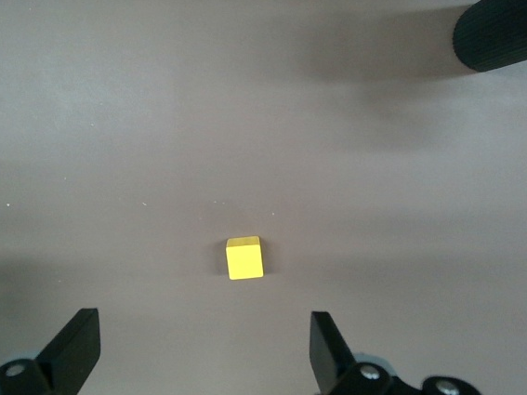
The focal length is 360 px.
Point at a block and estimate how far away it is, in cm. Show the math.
Pixel: (244, 259)
Endpoints: (226, 260), (262, 256)
Apparent span = √((262 - 226)² + (260 - 256)²) = 36 px
True span ≈ 5.2 cm
Depth = focal length × true span / apparent span = 360 × 5.2 / 36 = 52.0 cm
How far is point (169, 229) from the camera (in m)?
0.564
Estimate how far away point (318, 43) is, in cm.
51.5
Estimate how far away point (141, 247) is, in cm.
57.1
